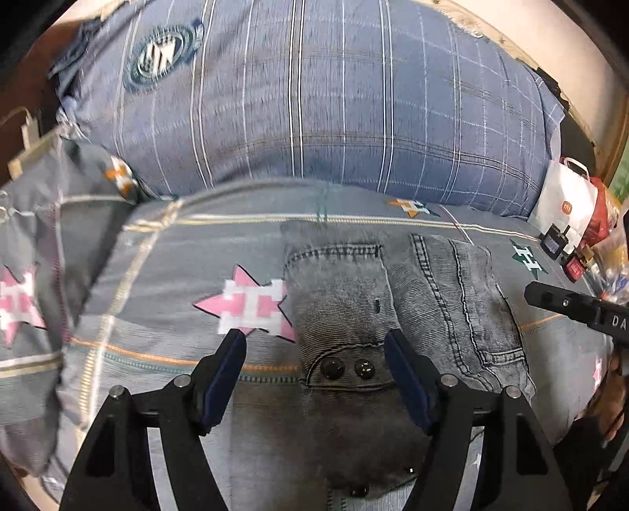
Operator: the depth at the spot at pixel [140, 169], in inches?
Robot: 12.5
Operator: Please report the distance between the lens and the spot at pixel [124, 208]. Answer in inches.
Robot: 11.7
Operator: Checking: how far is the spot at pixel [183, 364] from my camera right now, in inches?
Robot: 6.8
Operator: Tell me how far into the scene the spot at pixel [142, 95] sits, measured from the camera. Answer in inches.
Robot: 9.7
